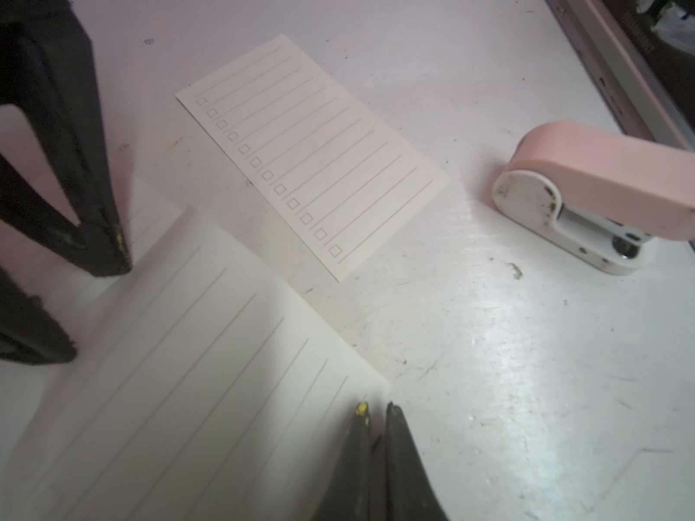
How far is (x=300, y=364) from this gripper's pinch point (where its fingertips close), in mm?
32

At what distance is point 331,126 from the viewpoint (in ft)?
0.490

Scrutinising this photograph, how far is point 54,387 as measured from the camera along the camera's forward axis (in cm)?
11.4

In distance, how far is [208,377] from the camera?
108mm

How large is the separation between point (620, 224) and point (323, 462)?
5.09 inches

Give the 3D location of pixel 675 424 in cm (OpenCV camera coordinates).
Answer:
(11.0, 5.2, 8.8)

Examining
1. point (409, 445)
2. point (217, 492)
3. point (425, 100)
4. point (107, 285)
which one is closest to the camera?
point (409, 445)

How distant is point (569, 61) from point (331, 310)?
0.609 feet

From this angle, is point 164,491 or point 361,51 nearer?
point 164,491

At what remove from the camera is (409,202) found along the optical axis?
5.07 inches

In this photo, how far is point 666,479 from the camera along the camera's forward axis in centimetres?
8.3

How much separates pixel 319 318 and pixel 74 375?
0.087 meters

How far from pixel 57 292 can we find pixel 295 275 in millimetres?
95

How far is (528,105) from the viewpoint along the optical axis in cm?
14.3

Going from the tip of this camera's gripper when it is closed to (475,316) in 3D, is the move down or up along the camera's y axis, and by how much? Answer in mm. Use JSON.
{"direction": "up", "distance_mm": 29}

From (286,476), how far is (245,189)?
0.108m

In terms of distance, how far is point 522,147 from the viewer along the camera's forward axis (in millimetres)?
107

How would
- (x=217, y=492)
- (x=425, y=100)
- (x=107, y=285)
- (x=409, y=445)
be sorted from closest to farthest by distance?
(x=409, y=445)
(x=217, y=492)
(x=107, y=285)
(x=425, y=100)

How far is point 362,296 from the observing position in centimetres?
11.5

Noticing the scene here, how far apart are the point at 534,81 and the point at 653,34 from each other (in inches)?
2.84

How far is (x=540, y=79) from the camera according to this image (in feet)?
0.491

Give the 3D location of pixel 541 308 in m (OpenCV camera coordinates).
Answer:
(0.075, 0.017, 0.106)

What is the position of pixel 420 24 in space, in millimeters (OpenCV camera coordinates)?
(46, -136, 174)

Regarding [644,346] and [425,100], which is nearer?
[644,346]

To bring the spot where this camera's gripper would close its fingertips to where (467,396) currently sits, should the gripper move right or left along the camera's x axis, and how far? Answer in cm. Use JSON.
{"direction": "right", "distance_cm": 3.2}

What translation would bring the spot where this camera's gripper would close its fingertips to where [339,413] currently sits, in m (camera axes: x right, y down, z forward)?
(-0.012, 0.000, 0.005)

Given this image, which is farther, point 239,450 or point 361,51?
point 361,51
